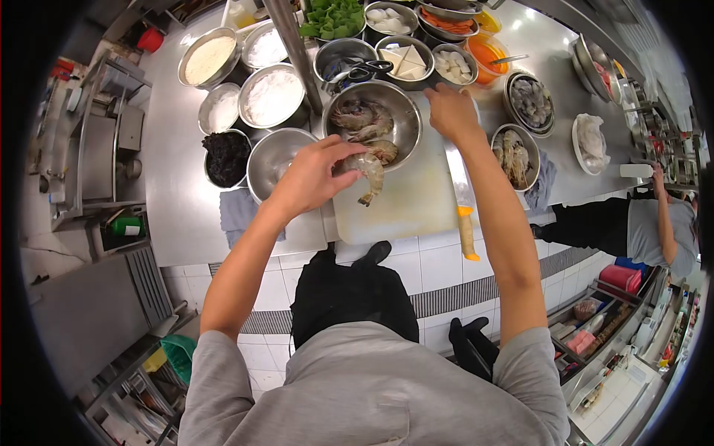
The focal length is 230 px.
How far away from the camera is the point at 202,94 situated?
0.465m

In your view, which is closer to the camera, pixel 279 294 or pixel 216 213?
pixel 216 213

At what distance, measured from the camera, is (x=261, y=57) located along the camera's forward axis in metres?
0.401

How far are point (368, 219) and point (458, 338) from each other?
1.298 m

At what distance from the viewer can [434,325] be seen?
4.813 ft

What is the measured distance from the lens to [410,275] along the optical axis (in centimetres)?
141.7

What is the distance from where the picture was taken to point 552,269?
155.1cm

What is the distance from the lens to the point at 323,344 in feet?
1.219

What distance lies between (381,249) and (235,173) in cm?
102.4

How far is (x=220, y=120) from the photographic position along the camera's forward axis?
1.447ft

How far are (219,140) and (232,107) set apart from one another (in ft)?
0.339

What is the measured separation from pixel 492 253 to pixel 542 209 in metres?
0.427

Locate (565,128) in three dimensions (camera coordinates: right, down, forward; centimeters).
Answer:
(74.4, -33.7, 56.3)

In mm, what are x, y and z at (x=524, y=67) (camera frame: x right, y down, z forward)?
(525, -508, 500)

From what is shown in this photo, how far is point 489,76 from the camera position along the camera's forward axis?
0.505 m

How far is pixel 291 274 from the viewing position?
136.7 centimetres

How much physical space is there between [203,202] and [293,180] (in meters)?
0.414

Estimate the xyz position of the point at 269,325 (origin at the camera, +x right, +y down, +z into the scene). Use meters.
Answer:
(-0.672, 0.729, 1.337)

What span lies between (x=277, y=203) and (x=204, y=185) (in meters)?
0.391
